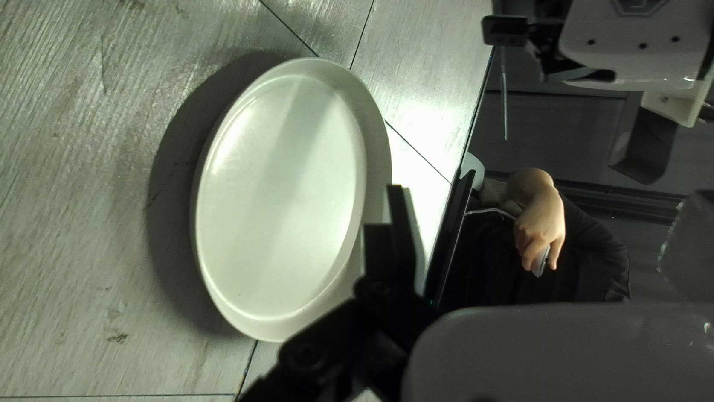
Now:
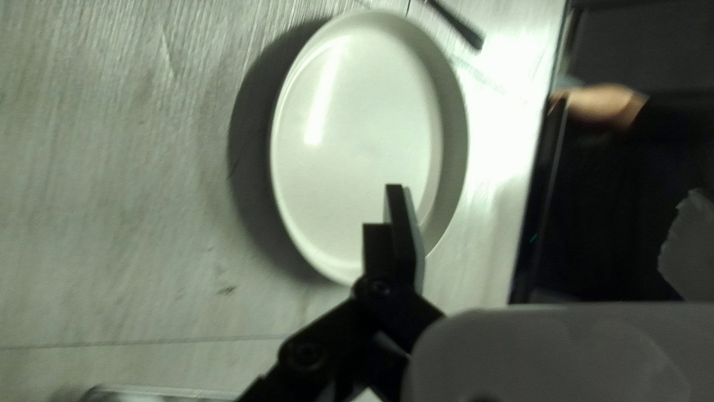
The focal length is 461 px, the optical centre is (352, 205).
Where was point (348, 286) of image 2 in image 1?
[254, 338]
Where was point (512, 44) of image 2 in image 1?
[435, 115]
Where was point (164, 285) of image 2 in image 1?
[45, 326]
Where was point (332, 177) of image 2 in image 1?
[255, 222]
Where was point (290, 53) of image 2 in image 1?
[235, 87]
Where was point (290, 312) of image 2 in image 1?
[185, 367]
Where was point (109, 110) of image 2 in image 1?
[18, 115]
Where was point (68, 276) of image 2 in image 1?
out of view
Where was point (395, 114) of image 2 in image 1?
[325, 165]
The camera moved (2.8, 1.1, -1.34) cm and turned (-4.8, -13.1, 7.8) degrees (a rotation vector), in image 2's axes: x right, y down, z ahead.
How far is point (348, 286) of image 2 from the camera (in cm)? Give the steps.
Same point in image 1: (254, 338)
Lens distortion: small
Corrected for the turn = (254, 338) rotated by (4.8, 13.1, -7.8) degrees = (377, 300)
Disparity in x = 377 - 348 = 29 px
Pixels from centre = 377 - 352 = 25 px
Depth = (focal length * move right - pixels from centre * move ahead) / disparity = (461 * 2.8 - 25 * (-1.34)) / 29 = (1290.8 - (-33.5)) / 29 = 1324.3 / 29 = 45.7 cm
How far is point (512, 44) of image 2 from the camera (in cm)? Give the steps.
Same point in image 1: (435, 115)
Lens distortion: small
Corrected for the turn = (435, 115) rotated by (4.8, 13.1, -7.8) degrees = (536, 47)
Disparity in x = 536 - 512 = 24 px
Pixels from centre = 536 - 352 = 184 px
Depth = (focal length * move right - pixels from centre * move ahead) / disparity = (461 * 2.8 - 184 * (-1.34)) / 24 = (1290.8 - (-246.56)) / 24 = 1537.36 / 24 = 64.1 cm
